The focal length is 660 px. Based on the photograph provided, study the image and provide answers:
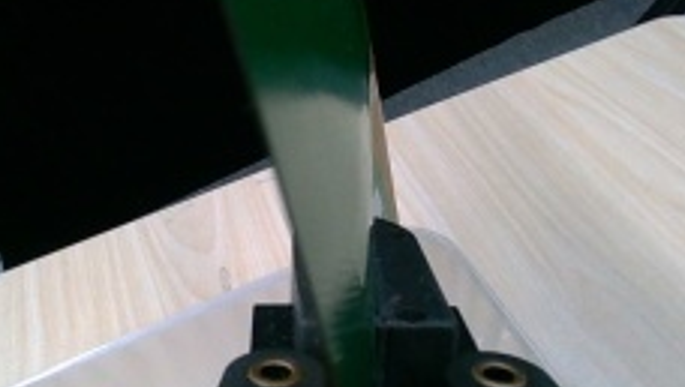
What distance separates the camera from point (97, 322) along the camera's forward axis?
0.355 m

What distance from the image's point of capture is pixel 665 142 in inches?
15.24

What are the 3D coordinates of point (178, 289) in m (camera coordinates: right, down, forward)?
(-0.093, 0.055, 0.363)

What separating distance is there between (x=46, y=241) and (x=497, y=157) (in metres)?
0.819

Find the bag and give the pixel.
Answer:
(307,85)

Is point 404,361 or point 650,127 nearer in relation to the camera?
point 404,361

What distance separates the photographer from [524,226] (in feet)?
1.183

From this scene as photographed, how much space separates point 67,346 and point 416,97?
976mm

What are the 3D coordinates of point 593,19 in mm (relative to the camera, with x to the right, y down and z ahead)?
(502, -351, 1381)

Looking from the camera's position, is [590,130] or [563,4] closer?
[590,130]

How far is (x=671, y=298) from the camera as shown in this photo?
1.046 ft

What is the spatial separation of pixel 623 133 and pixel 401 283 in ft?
1.152

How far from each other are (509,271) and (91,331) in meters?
0.228

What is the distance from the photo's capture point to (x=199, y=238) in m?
0.387

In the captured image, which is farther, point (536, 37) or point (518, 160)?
point (536, 37)

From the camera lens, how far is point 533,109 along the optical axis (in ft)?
1.381

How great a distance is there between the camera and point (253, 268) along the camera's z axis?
14.38 inches

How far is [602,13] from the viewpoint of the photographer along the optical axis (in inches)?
54.74
